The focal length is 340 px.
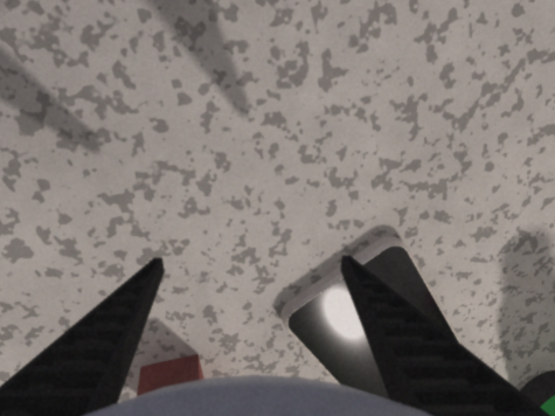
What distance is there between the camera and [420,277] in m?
0.19

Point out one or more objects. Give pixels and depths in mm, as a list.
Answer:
- phone [339,324]: 188 mm

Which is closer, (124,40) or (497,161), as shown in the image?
(124,40)

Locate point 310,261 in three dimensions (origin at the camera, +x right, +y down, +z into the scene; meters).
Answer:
(0.016, 0.027, 0.177)

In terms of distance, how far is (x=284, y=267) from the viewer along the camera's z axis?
175 millimetres

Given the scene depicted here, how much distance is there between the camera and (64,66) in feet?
0.39

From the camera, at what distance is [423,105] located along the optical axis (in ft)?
0.52

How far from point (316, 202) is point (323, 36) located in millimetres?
71

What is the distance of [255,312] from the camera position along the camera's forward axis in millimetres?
182

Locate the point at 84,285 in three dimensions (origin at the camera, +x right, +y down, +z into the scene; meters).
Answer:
(-0.089, 0.036, 0.152)

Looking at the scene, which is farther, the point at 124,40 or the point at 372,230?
the point at 372,230

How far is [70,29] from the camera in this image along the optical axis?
0.11m

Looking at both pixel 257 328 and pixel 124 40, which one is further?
pixel 257 328

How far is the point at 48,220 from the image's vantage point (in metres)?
0.14

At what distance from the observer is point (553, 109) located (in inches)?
6.96

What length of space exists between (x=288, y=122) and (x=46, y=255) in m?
0.12

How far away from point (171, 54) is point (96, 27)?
0.03 m

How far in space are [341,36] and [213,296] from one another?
0.13m
